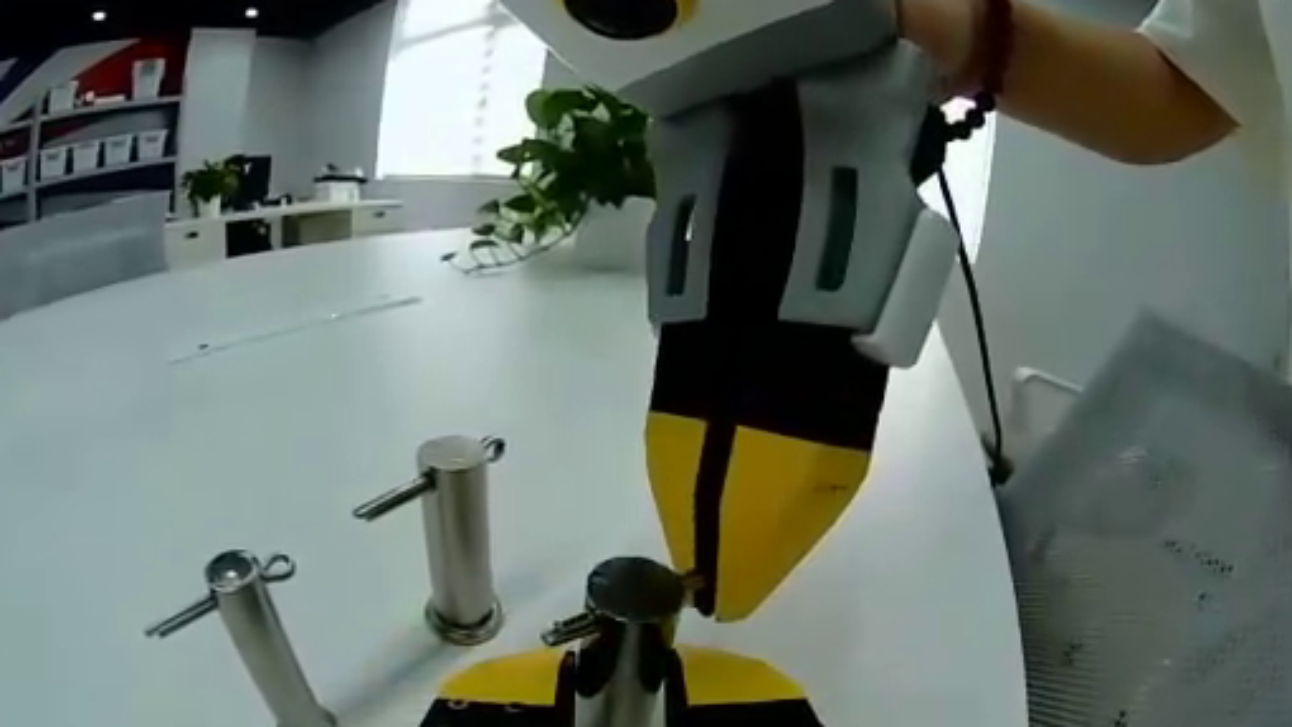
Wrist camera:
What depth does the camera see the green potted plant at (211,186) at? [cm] About 229.4 centimetres
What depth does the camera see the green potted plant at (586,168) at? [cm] About 78.2 centimetres
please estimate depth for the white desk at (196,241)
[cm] About 204.2 centimetres
